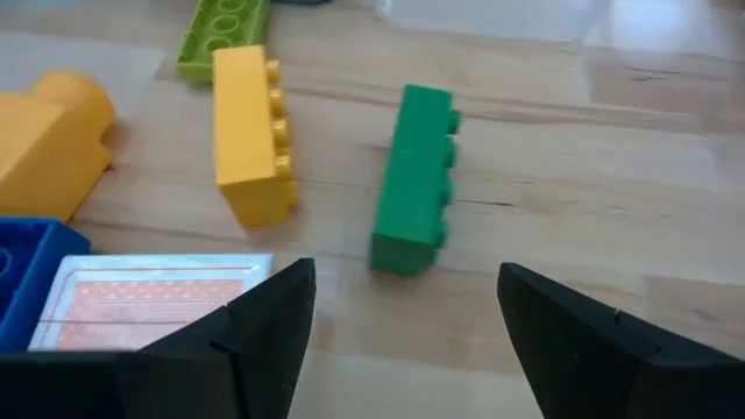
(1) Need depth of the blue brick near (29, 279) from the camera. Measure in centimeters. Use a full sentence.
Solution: The distance from the camera to the blue brick near (29, 279) is 11.3 centimeters.
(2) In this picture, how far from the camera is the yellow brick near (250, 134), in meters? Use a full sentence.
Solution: In camera coordinates, the yellow brick near (250, 134) has a depth of 0.131 meters.
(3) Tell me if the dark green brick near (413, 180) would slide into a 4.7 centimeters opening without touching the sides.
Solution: Yes.
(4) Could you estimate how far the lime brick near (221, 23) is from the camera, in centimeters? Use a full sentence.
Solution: In camera coordinates, the lime brick near (221, 23) has a depth of 19.0 centimeters.
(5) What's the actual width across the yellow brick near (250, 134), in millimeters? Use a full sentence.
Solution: The real width of the yellow brick near (250, 134) is roughly 26 millimeters.
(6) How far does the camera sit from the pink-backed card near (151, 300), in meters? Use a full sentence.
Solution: The pink-backed card near (151, 300) has a depth from the camera of 0.117 meters.
